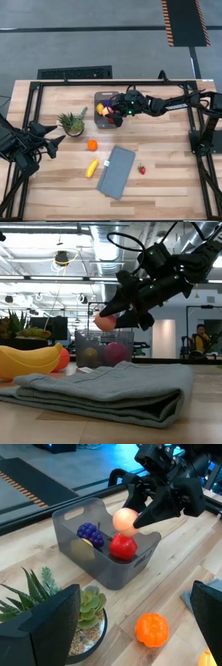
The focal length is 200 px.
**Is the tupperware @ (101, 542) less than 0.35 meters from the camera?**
Nope.

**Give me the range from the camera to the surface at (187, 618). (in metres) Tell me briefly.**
The camera is 0.362 meters from the surface at (187, 618).

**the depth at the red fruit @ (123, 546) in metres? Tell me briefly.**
Looks like 0.414 meters.

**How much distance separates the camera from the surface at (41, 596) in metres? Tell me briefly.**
Maybe 0.235 meters.

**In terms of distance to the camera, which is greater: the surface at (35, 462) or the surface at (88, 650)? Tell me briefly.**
The surface at (35, 462) is the farther one.

